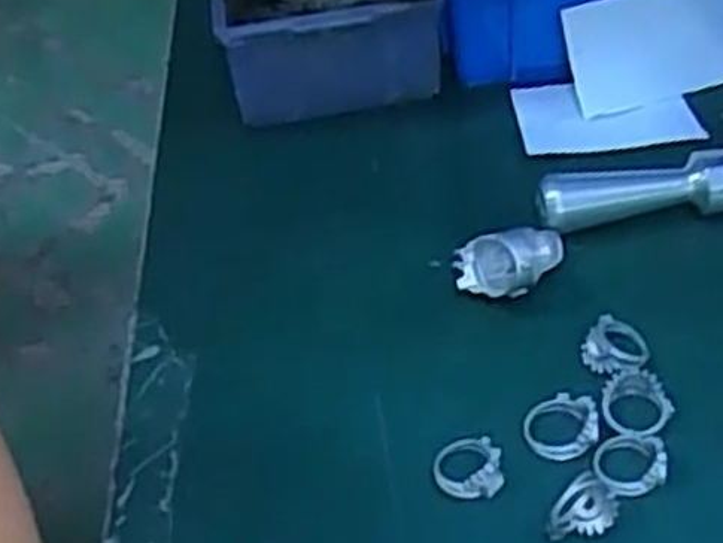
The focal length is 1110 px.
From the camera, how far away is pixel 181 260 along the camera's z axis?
442 millimetres

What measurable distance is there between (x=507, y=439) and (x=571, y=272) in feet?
0.266

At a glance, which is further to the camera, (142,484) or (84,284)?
(84,284)

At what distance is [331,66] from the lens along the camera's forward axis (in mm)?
466

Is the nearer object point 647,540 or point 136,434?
point 647,540

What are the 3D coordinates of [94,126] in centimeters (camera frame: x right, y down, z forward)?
(-42.8, -23.3, 178.6)

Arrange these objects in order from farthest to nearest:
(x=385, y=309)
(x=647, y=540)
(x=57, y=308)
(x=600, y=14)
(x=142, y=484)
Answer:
(x=57, y=308) > (x=600, y=14) > (x=385, y=309) > (x=142, y=484) > (x=647, y=540)

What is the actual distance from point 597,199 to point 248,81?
15.8 centimetres

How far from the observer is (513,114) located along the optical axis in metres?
0.471

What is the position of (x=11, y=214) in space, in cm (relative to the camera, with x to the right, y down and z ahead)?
(-52.6, -8.6, 167.2)

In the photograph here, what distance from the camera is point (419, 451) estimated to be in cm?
35.7

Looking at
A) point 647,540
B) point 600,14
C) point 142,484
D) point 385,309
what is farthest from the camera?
point 600,14

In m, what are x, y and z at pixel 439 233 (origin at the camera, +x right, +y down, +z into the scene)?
(0.030, -0.015, 0.429)

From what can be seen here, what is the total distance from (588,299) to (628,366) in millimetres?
37

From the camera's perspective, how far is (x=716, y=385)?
36.2 centimetres

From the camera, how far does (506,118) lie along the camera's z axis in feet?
1.552

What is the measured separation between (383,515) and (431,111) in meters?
0.202

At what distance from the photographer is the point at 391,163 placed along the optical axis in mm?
468

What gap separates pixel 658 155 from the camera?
432 millimetres

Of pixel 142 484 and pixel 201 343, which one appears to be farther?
pixel 201 343

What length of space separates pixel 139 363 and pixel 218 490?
6.6 centimetres

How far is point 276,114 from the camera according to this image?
488 millimetres
